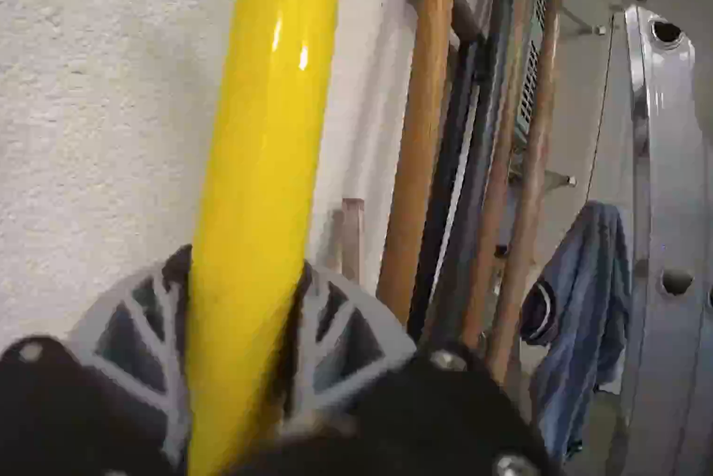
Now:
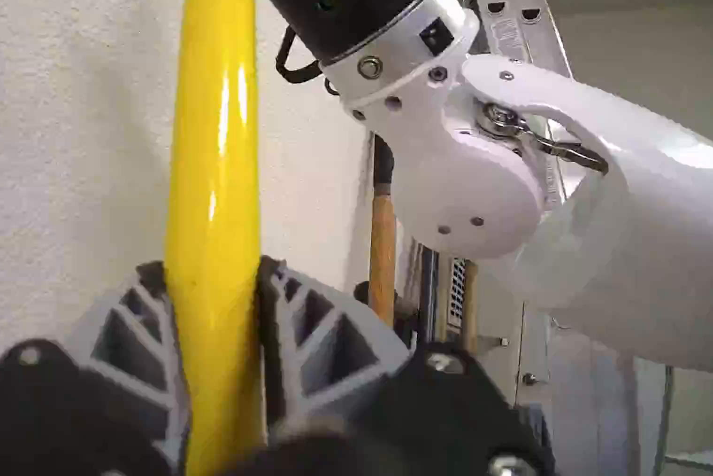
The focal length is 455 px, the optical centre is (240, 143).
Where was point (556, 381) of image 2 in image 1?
[655, 109]
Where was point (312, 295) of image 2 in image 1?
on the gripper
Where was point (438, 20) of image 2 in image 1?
moved
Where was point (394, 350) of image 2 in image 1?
on the gripper
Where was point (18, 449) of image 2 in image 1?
on the gripper
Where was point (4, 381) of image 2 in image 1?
on the gripper
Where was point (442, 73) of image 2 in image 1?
moved
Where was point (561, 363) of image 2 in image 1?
[662, 87]
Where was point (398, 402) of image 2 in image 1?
on the gripper
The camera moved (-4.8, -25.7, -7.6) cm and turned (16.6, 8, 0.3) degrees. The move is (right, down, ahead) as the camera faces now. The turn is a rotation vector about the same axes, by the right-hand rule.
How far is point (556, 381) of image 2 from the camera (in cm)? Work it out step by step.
In image 1: (655, 109)
Lens distortion: too large to triangulate
Estimated depth ≈ 62.0 cm
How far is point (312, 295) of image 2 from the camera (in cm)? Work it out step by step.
In image 1: it moves with the camera, so can't triangulate
Estimated depth ≈ 10.4 cm
